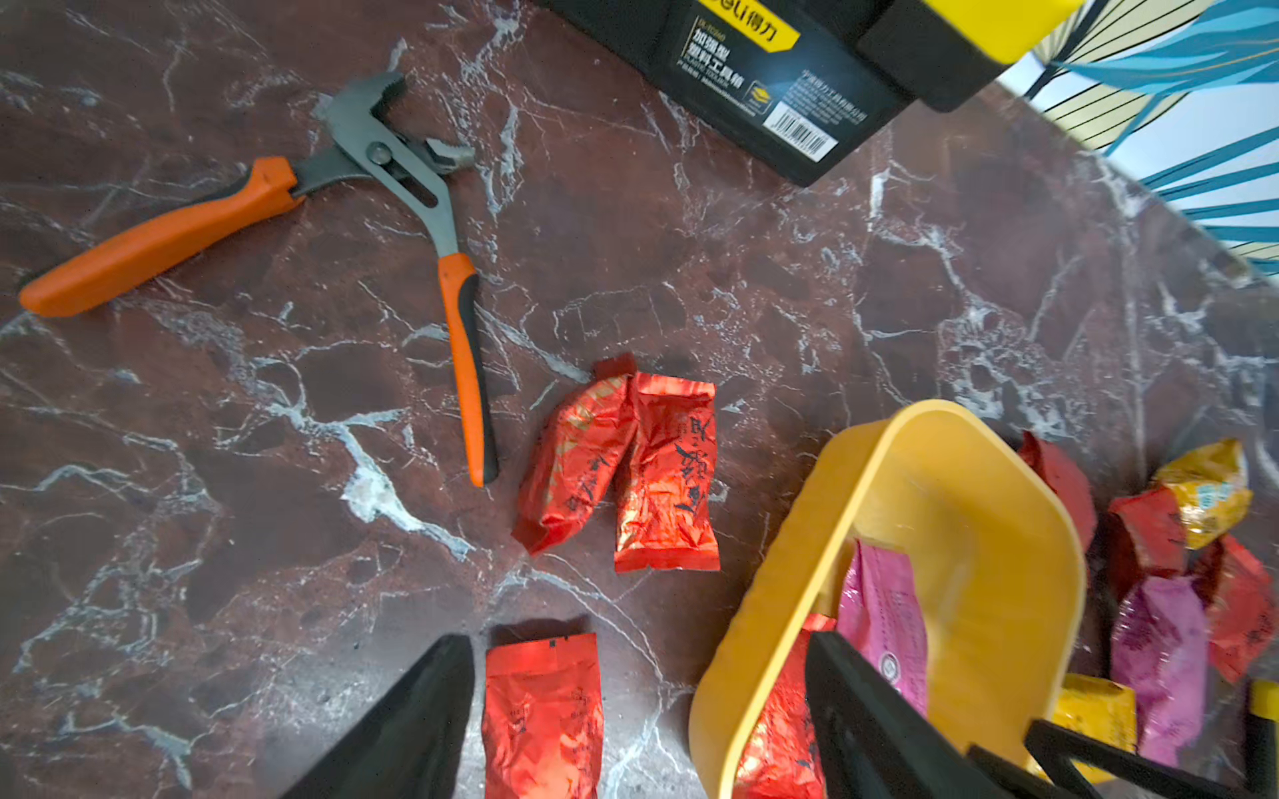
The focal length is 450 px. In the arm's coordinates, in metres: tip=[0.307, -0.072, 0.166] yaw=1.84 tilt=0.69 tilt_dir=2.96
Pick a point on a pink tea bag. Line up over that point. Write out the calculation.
Pink tea bag: pixel (881, 617)
Going straight down, the gripper lands at: (555, 554)
Gap right in the image ≈ 0.183 m
Gap up in the image ≈ -0.044 m
Image right, in the arm's axes = (cos(yaw), sin(yaw)) = (cos(1.84), sin(1.84)) = (-0.266, 0.964)
Image up, in the arm's axes = (-sin(yaw), cos(yaw)) = (-0.964, -0.266)
Move = gap right · image right + gap up · image up = 0.183 · (-0.266, 0.964) + (-0.044) · (-0.964, -0.266) = (-0.006, 0.188) m
Goal = tip + move = (0.307, -0.072) + (-0.006, 0.188) = (0.301, 0.116) m
Distance to move = √((-0.006)² + 0.188²) = 0.188 m
Lined up to begin with (within 0.02 m)? 0.188 ≥ 0.02, so no
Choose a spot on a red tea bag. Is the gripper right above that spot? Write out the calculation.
Red tea bag: pixel (543, 711)
Going straight down, the gripper lands at: (555, 554)
Gap right in the image ≈ 0.000 m
Gap up in the image ≈ -0.072 m
Image right, in the arm's axes = (cos(yaw), sin(yaw)) = (cos(1.84), sin(1.84)) = (-0.266, 0.964)
Image up, in the arm's axes = (-sin(yaw), cos(yaw)) = (-0.964, -0.266)
Move = gap right · image right + gap up · image up = 0.000 · (-0.266, 0.964) + (-0.072) · (-0.964, -0.266) = (0.069, 0.019) m
Goal = tip + move = (0.307, -0.072) + (0.069, 0.019) = (0.376, -0.053) m
Distance to move = √(0.069² + 0.019²) = 0.072 m
Lined up (within 0.02 m)? 0.072 ≥ 0.02, so no
